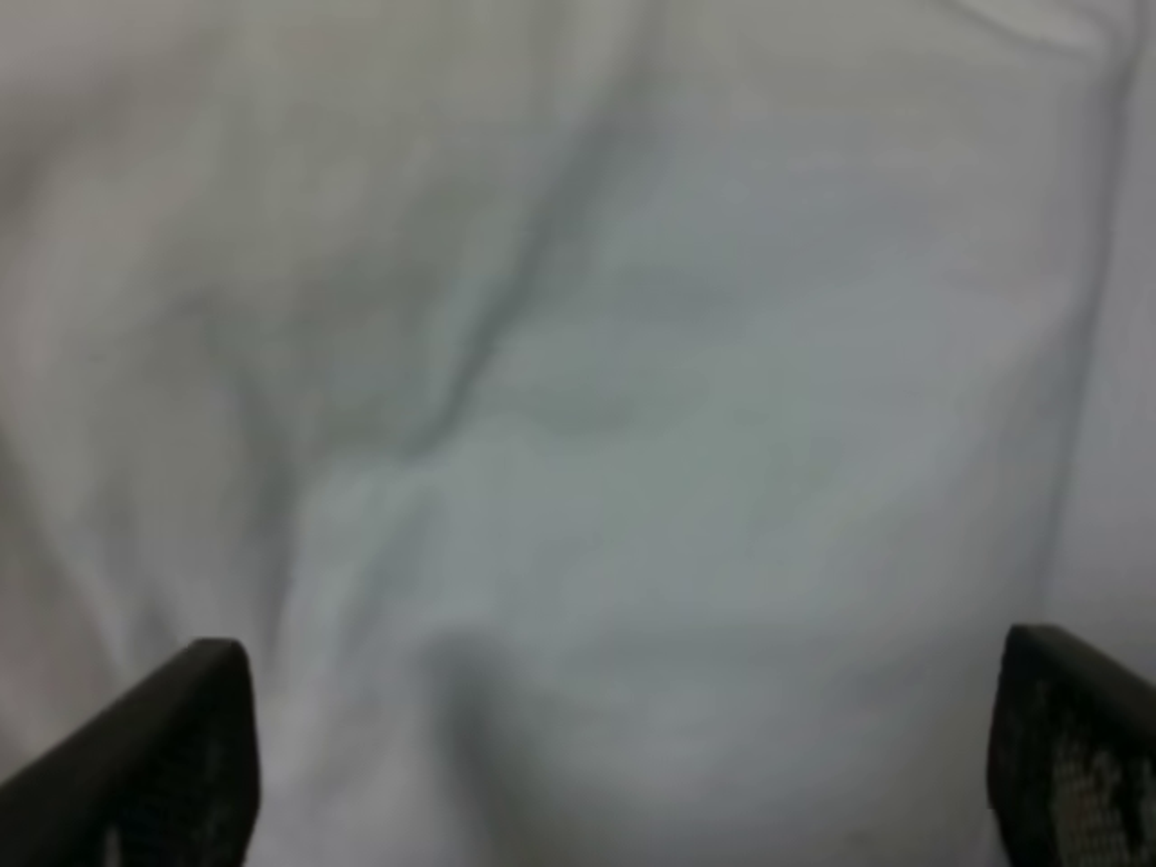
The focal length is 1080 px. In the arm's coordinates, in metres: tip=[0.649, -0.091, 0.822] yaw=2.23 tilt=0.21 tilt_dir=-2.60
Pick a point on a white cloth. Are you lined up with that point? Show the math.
White cloth: at (598, 396)
Where the gripper would land: (590, 547)
Error right in the picture ~ 0.001 m
Error up in the picture ~ 0.026 m
Picture right, in the arm's axes = (cos(yaw), sin(yaw)) = (cos(2.23), sin(2.23)) = (-0.612, 0.790)
Picture up, in the arm's axes = (-sin(yaw), cos(yaw)) = (-0.790, -0.612)
Move = error right * picture right + error up * picture up = 0.001 * (-0.612, 0.790) + 0.026 * (-0.790, -0.612) = (-0.021, -0.015) m
New position = tip + move = (0.649, -0.091) + (-0.021, -0.015) = (0.628, -0.106) m
Distance to move = sqrt((-0.021)**2 + (-0.015)**2) = 0.026 m
Lined up (within 0.02 m)? 0.026 >= 0.02, so no
